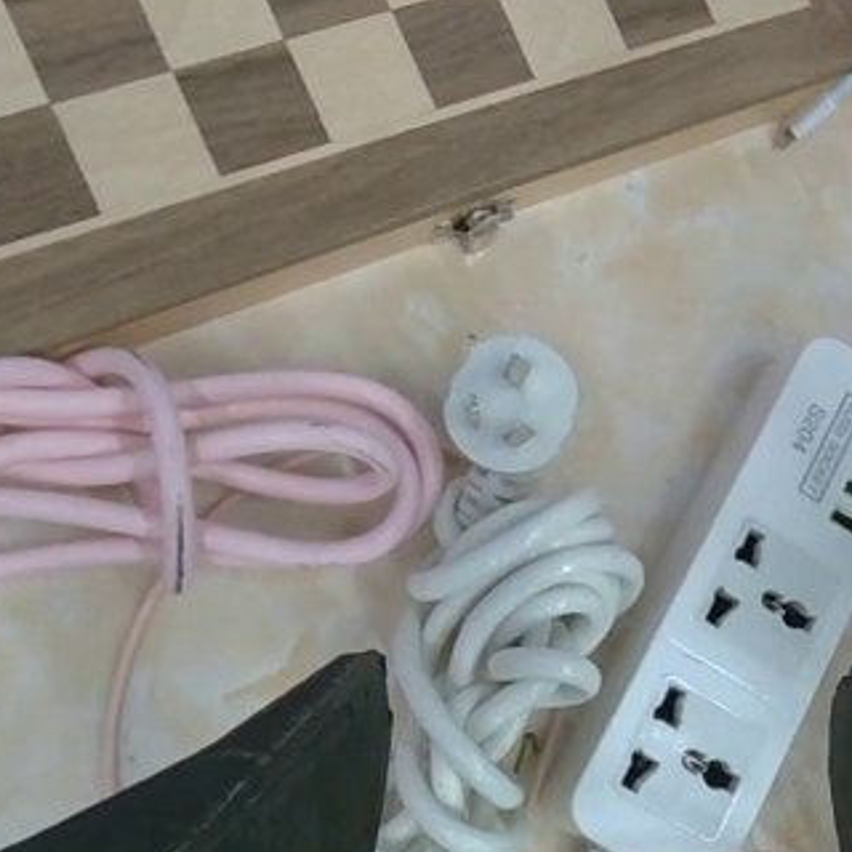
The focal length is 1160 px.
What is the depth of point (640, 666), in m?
0.31
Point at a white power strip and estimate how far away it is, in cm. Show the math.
Position in the image: (762, 592)
Edges: (664, 571), (834, 652)
Apparent span = √((834 − 664)² + (652 − 571)²) = 188 px
Real span ≈ 5.3 cm
Depth = focal length × real span ÷ apparent span = 1160 × 5.3 ÷ 188 = 32.7 cm
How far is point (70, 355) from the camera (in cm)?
28.4
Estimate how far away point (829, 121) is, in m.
0.38
